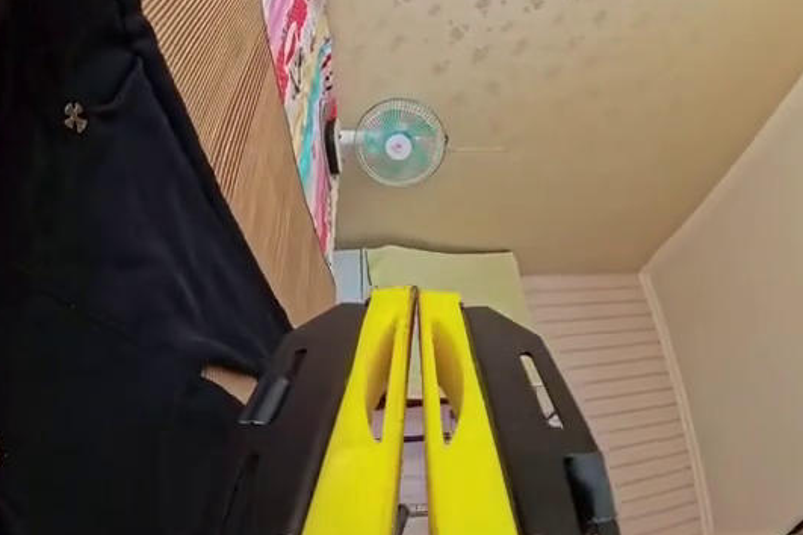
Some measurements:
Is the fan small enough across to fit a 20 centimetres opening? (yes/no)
no
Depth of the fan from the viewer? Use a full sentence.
The z-distance from the camera to the fan is 197 centimetres.
